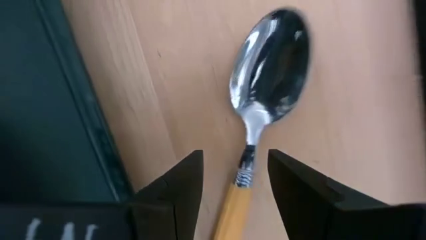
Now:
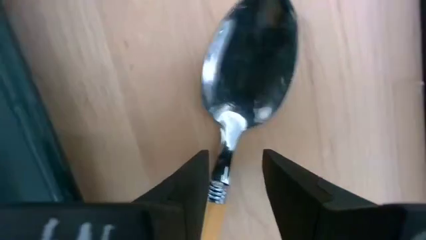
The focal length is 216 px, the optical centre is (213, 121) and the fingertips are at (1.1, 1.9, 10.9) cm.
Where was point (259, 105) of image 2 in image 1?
[279, 104]
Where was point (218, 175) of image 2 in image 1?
[244, 164]
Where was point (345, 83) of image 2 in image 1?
[348, 82]
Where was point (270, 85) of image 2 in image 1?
[287, 86]
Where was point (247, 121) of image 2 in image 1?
[269, 117]
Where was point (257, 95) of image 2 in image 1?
[276, 95]
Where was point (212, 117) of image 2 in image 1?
[238, 114]
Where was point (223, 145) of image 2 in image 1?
[249, 138]
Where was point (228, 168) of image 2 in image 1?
[252, 159]
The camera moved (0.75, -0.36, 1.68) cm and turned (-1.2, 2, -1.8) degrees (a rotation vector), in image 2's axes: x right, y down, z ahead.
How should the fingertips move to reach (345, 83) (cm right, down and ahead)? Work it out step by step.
In image 1: (348, 82)
Lens distortion: small
Corrected for the turn = (348, 82) rotated by (1.2, -2, 1.8) degrees = (339, 82)
Disparity in x = 339 - 345 = -6 px, too small to triangulate
Depth: about 10.2 cm
Right of the camera = (x - centre x) * depth / focal length = (345 - 213) * 10.2 / 216 = 6.2 cm
Down from the camera = (y - centre y) * depth / focal length = (83 - 121) * 10.2 / 216 = -1.8 cm
From the fingertips = (right, down, depth) - fingertips = (6.2, -1.8, 10.2) - (1.1, 1.9, 10.9) = (5.1, -3.7, -0.7) cm
Between the fingers? no
